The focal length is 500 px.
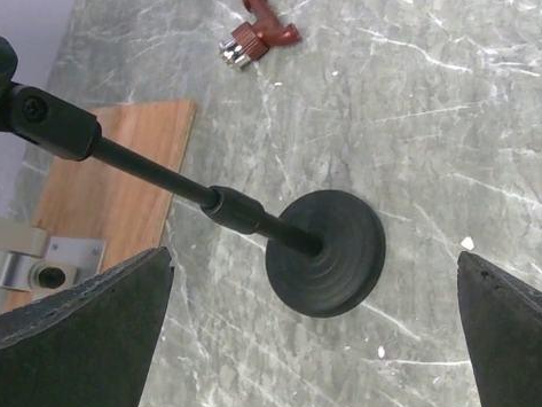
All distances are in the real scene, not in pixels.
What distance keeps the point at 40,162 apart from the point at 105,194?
0.18 metres

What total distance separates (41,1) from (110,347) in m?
0.80

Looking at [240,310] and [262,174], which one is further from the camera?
[262,174]

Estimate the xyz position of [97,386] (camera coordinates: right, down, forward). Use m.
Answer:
(-0.036, 0.039, 0.109)

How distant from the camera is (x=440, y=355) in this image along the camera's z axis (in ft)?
1.14

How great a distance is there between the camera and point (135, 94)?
65.2 centimetres

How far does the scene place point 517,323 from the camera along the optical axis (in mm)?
95

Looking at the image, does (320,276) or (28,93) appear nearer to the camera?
(28,93)

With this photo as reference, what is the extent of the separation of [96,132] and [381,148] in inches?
10.36

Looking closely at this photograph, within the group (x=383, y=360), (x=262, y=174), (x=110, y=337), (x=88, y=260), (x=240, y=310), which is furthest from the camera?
(x=88, y=260)

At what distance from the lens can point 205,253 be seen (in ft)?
1.65

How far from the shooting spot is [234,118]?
1.772 feet

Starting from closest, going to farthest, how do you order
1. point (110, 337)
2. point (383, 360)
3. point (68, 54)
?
point (110, 337) → point (383, 360) → point (68, 54)

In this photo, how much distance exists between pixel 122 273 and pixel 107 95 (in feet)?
2.00

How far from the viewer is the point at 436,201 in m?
0.39

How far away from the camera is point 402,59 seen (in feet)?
1.46

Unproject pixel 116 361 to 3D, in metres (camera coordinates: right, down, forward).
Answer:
(-0.035, 0.036, 0.117)

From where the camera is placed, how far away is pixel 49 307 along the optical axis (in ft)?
0.34

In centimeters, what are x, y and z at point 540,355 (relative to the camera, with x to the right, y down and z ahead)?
(4.9, 2.8, 8.4)

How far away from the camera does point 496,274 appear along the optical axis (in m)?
0.11

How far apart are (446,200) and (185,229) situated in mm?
273

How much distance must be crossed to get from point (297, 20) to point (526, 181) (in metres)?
0.31
